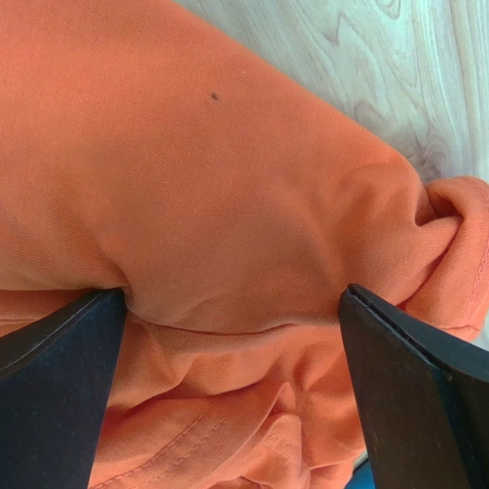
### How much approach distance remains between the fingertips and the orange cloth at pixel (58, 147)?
0.5 in.

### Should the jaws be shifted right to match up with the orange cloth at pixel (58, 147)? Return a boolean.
False

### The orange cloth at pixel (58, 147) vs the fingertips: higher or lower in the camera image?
Higher.

